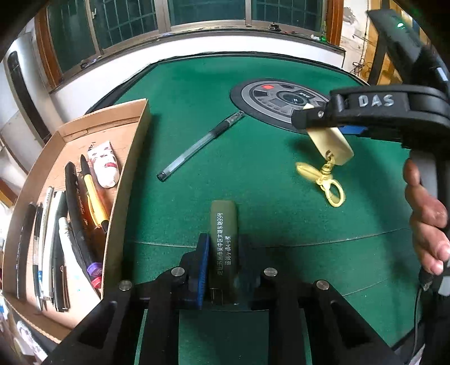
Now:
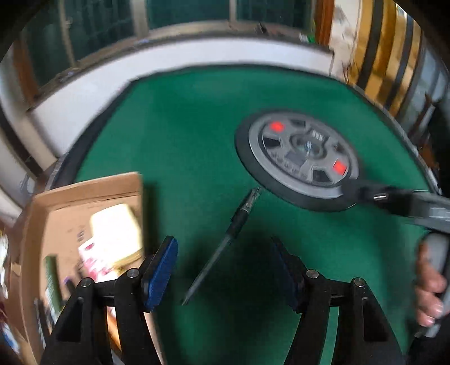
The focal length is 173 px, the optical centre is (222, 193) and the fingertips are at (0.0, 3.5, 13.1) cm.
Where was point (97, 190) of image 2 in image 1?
[113, 114]
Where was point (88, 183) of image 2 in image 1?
[106, 109]
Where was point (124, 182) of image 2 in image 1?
[137, 105]
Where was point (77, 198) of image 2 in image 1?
[94, 125]
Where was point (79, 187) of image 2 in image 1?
[98, 113]
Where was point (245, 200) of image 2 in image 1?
[229, 116]
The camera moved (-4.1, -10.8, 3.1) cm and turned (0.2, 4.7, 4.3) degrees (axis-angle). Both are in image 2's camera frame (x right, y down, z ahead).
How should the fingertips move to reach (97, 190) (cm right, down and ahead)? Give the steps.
In image 1: (113, 114)
Lens distortion: too large to triangulate
Depth by eye ≈ 17.5 cm
Right of the camera ≈ -15.6 cm
Down from the camera ≈ -0.4 cm
Offset = (right, down, depth) − fingertips = (-15.6, -0.4, 17.5) − (0.0, 3.5, 13.1) = (-15.6, -3.9, 4.4) cm
Is that point where the fingertips would close? no
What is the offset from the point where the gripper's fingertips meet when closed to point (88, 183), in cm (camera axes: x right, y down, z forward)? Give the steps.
In image 1: (106, 109)
Lens distortion: too large to triangulate
Depth by eye ≈ 16.4 cm
Right of the camera ≈ -16.4 cm
Down from the camera ≈ -1.2 cm
Offset = (right, down, depth) − fingertips = (-16.4, -1.2, 16.4) − (0.0, 3.5, 13.1) = (-16.4, -4.7, 3.3) cm
Is that point where the fingertips would close? no
